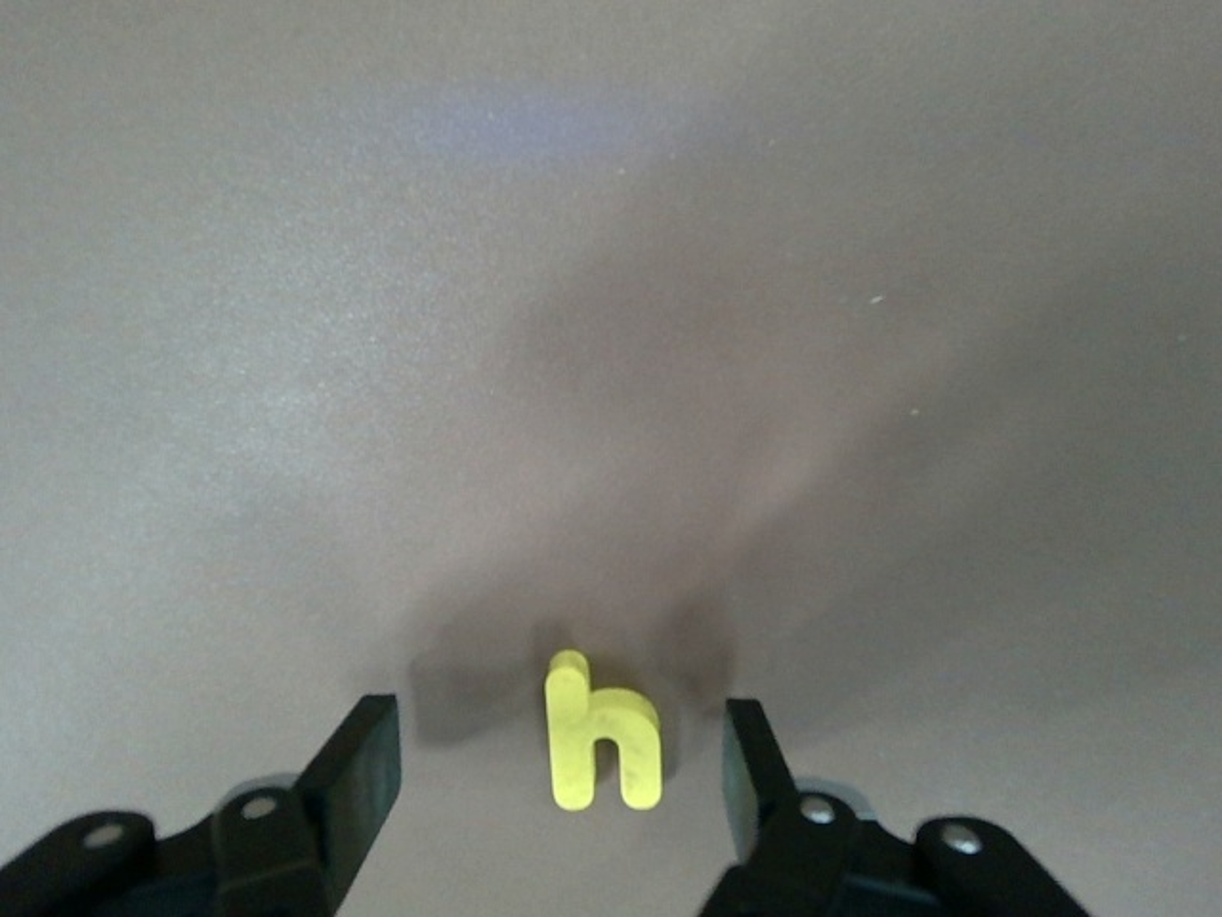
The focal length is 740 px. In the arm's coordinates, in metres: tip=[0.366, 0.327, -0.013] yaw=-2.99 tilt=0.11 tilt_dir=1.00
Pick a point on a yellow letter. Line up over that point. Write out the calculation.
Yellow letter: pixel (583, 715)
Where the gripper would land: (567, 730)
Error right in the picture ≈ 0.006 m
Error up in the picture ≈ 0.010 m
Picture right, in the arm's axes = (cos(yaw), sin(yaw)) = (cos(-2.99), sin(-2.99)) = (-0.989, -0.151)
Picture up, in the arm's axes = (-sin(yaw), cos(yaw)) = (0.151, -0.989)
Move = error right × picture right + error up × picture up = 0.006 × (-0.989, -0.151) + 0.010 × (0.151, -0.989) = (-0.004, -0.011) m
Target = tip + move = (0.366, 0.327) + (-0.004, -0.011) = (0.362, 0.316) m
Length of the move = √((-0.004)² + (-0.011)²) = 0.012 m
Already lined up (within 0.02 m)? 0.012 < 0.02, so yes
